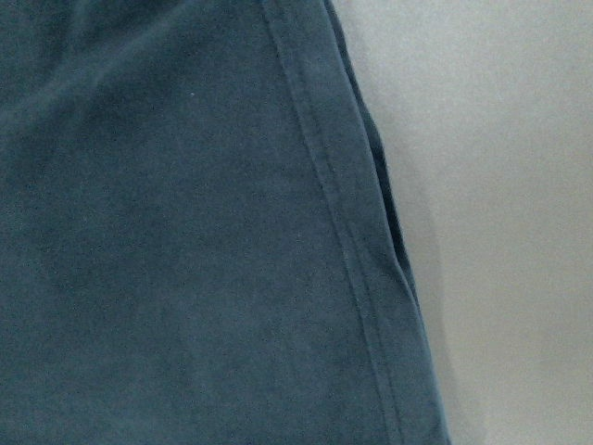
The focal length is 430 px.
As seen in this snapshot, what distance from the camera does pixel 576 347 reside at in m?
0.163

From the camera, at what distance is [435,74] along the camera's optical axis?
16.2 centimetres

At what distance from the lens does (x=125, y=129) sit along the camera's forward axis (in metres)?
0.164

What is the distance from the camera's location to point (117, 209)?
166 millimetres

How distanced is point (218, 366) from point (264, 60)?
0.118 meters

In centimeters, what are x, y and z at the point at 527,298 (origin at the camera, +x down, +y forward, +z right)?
(2.9, 16.3, 8.8)

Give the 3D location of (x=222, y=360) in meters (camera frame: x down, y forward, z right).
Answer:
(0.054, 0.166, -0.029)

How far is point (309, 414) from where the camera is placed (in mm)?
169

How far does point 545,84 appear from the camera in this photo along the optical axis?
0.159 m

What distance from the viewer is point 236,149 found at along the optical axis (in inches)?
6.40

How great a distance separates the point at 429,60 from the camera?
0.162m

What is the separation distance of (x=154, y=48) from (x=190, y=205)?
0.197ft

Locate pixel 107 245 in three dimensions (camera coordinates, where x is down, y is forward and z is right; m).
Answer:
(0.009, 0.167, -0.074)

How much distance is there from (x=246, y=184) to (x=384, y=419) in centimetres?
10.6

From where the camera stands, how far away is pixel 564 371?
164 millimetres

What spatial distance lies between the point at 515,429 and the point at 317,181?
12.3 cm

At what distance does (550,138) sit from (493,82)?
1.18 inches

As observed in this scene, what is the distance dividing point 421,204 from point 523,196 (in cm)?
3.8
